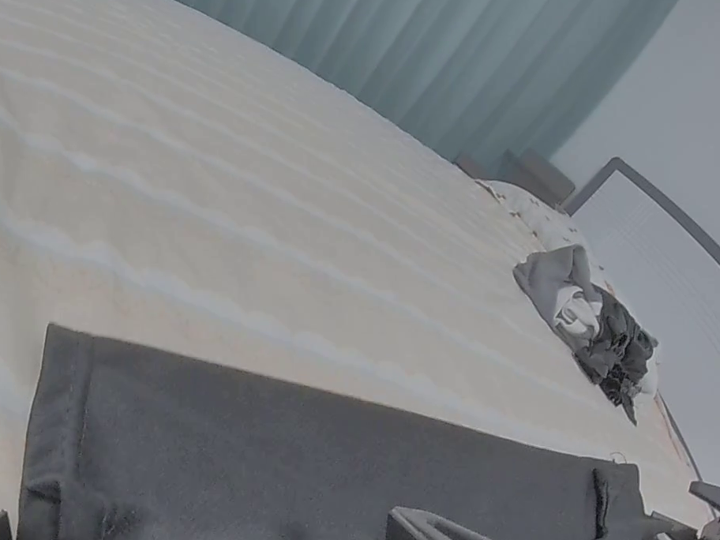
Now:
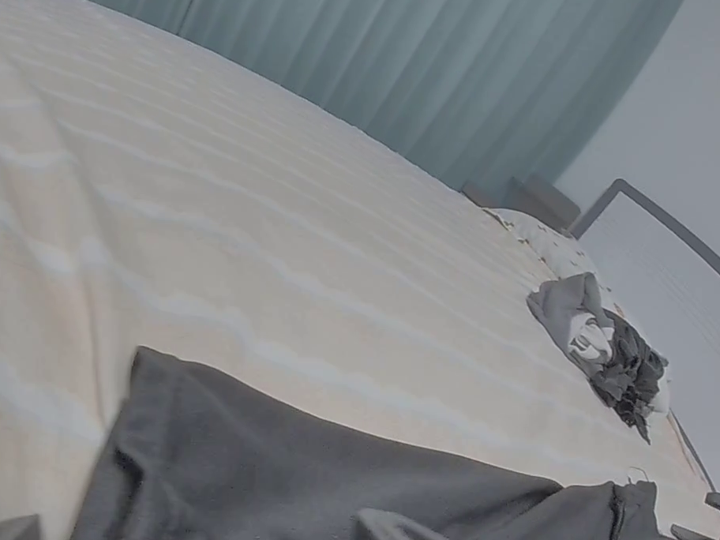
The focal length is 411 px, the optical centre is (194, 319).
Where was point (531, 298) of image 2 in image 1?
[518, 269]
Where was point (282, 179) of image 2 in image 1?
[250, 134]
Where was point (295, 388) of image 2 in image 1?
[229, 344]
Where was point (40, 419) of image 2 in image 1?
out of view
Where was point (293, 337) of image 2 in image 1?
[235, 290]
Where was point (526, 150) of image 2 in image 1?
[521, 124]
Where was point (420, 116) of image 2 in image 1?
[413, 84]
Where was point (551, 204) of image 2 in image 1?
[545, 180]
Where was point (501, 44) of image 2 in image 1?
[499, 15]
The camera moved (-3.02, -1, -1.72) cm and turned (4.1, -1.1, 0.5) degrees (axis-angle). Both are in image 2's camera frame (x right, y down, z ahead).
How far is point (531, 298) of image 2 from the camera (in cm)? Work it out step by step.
Same point in image 1: (518, 269)
Lens distortion: too large to triangulate
Estimated depth ≈ 61.4 cm
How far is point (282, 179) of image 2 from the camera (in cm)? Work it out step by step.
Same point in image 1: (250, 134)
Lens distortion: too large to triangulate
Estimated depth ≈ 41.0 cm
